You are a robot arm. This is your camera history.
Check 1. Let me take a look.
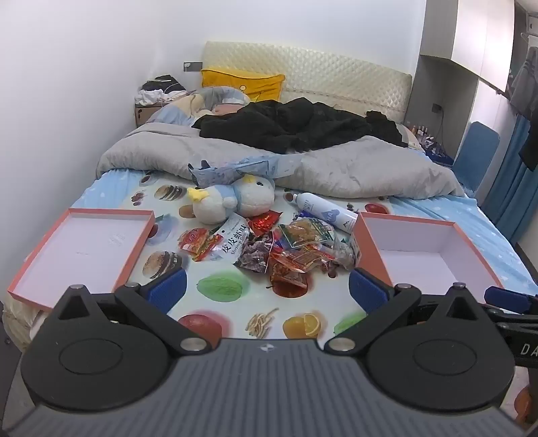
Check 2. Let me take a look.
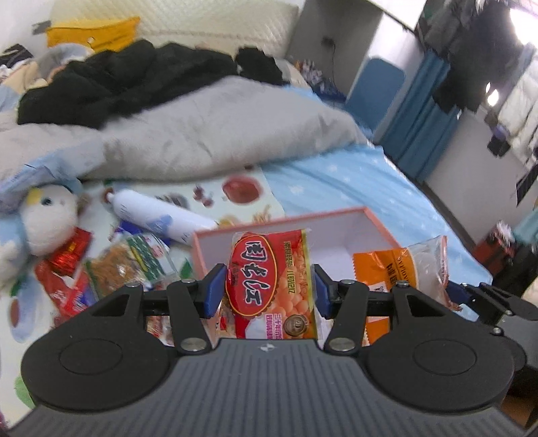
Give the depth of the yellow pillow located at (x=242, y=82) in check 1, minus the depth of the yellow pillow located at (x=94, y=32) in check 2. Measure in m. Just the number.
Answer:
0.826
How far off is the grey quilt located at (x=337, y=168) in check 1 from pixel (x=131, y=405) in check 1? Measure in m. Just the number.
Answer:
0.928
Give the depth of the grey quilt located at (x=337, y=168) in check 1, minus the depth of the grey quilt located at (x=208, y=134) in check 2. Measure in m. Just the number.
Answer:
0.313
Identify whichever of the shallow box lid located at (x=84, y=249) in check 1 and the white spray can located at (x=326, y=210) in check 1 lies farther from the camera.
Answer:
white spray can
